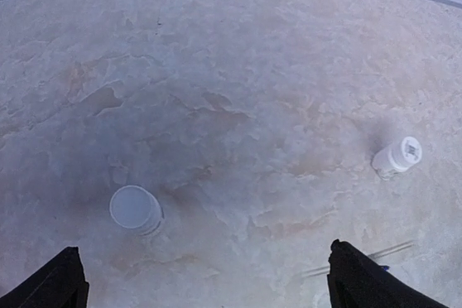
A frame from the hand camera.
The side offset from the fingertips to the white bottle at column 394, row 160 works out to 0.169 meters to the right.
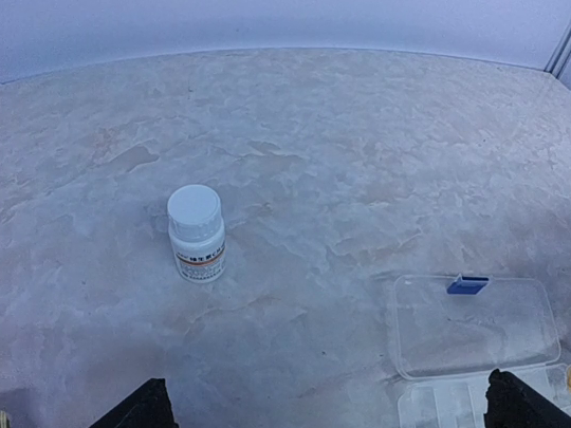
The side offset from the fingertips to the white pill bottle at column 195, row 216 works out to 0.068 meters to the left.
